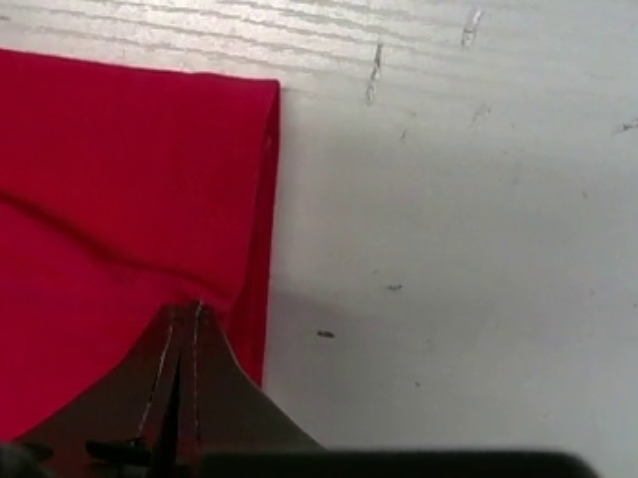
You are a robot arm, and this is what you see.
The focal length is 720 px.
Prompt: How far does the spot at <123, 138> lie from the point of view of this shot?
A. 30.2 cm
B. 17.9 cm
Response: B

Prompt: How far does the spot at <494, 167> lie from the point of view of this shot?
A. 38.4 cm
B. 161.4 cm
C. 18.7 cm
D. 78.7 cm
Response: C

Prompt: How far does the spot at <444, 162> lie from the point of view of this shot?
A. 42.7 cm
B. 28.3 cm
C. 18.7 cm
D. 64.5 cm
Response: C

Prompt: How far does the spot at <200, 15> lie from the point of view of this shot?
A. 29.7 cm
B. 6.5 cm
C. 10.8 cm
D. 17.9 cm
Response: D

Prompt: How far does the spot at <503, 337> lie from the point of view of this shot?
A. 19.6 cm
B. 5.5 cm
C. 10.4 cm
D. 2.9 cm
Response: A

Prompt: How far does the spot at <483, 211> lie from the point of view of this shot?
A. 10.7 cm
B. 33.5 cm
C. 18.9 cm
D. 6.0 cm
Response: C

